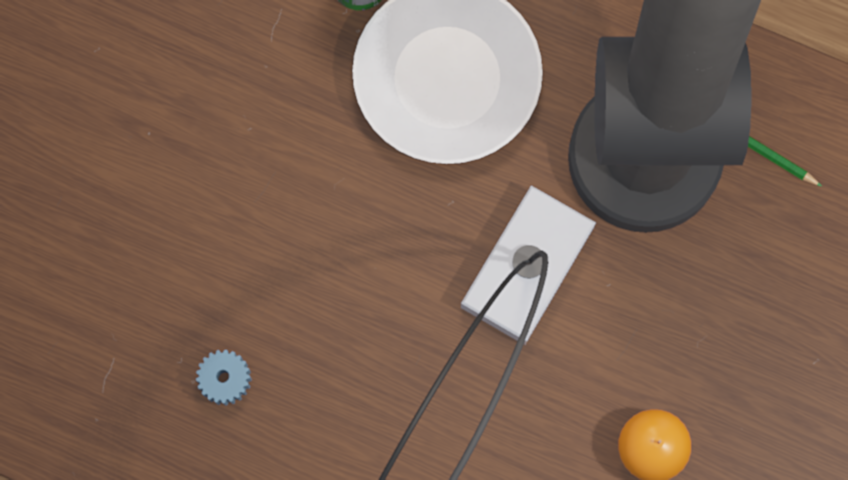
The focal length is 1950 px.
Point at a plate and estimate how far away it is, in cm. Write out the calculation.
Pixel: (447, 76)
Edges: (354, 81), (540, 81)
Span in pixels = 540 − 354 = 186 px
Real span ≈ 17.0 cm
Distance = focal length × real span / span in pixels = 1950 × 17.0 / 186 = 178.2 cm
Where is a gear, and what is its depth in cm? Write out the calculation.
Pixel: (216, 370)
Edges: (220, 403), (227, 351)
Span in pixels = √((227 − 220)² + (403 − 351)²) = 52 px
Real span ≈ 4.7 cm
Distance = focal length × real span / span in pixels = 1950 × 4.7 / 52 = 176.2 cm
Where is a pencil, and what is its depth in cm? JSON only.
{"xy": [781, 161], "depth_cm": 177.3}
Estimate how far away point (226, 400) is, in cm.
172.3
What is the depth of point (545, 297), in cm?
172.9
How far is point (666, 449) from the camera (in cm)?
167.3
